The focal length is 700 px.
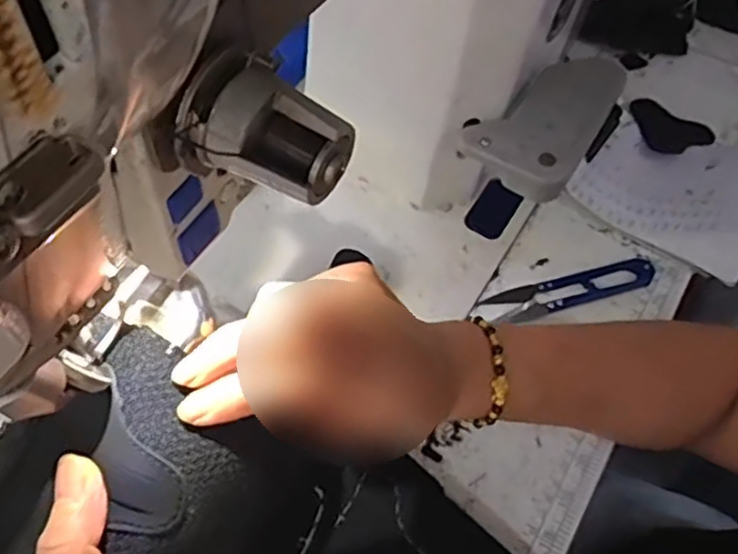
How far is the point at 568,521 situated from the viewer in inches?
15.58

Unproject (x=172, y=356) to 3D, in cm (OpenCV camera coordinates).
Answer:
(-7.1, 2.9, 25.1)

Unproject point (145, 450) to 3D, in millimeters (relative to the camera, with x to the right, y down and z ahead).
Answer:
(-77, 59, 239)

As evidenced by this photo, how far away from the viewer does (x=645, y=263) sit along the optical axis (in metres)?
0.468

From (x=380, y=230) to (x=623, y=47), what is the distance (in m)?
0.276

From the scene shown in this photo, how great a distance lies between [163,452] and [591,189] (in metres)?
0.368

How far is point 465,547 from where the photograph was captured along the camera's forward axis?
1.233 ft

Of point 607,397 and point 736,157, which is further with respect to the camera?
point 736,157

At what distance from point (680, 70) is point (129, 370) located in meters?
0.505

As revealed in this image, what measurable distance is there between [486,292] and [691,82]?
0.254 meters

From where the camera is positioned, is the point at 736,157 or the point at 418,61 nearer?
the point at 418,61

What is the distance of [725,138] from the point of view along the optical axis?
0.523m

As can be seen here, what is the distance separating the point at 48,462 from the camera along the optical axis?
23.5 cm

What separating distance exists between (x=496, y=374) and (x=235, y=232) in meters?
0.224

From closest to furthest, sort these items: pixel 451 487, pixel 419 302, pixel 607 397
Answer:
1. pixel 607 397
2. pixel 451 487
3. pixel 419 302

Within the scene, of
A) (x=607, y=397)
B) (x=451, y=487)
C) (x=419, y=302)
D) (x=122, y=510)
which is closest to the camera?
(x=122, y=510)

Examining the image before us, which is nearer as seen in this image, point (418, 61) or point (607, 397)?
point (607, 397)

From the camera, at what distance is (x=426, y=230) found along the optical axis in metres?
0.490

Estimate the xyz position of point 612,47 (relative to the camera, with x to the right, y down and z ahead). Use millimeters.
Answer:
(204, -192, 585)

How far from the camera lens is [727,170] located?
0.479 metres

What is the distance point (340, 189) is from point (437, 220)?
0.075m

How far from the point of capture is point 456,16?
37.6 cm

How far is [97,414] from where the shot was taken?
243 mm
